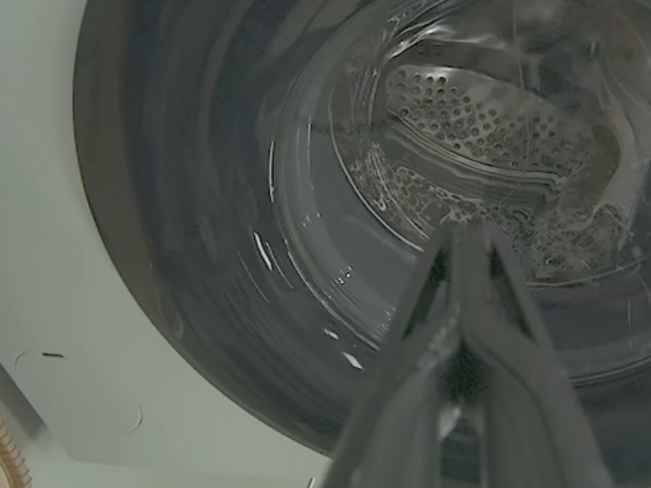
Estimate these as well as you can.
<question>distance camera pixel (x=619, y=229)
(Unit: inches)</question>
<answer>15.8 inches</answer>
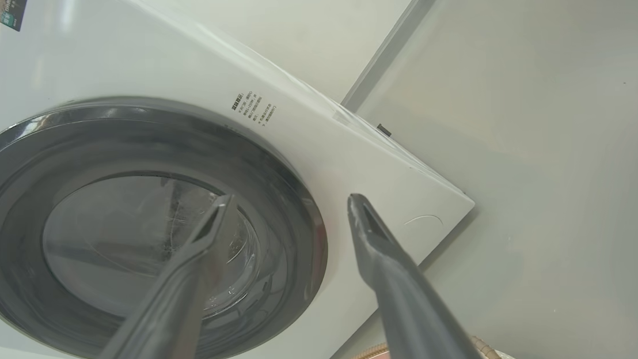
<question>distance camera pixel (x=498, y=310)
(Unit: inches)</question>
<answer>18.0 inches</answer>
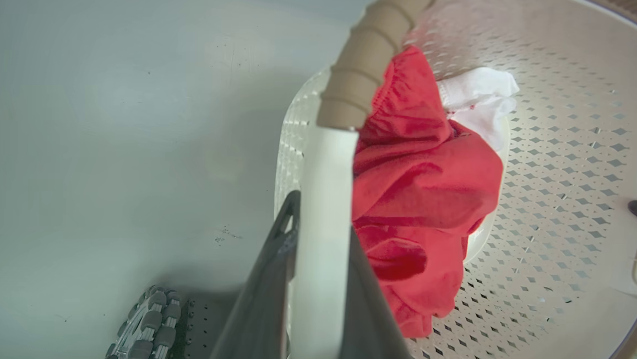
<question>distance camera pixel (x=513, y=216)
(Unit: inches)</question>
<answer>10.8 inches</answer>
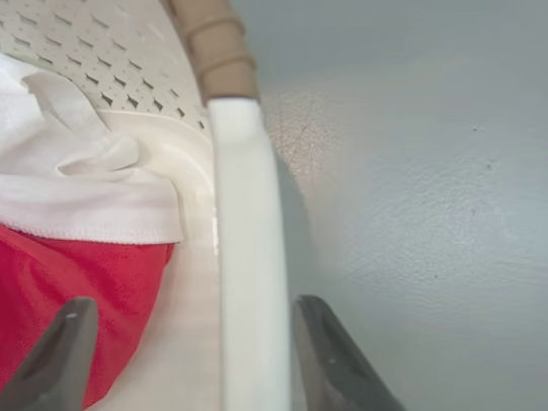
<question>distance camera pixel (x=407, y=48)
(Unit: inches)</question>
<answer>9.5 inches</answer>
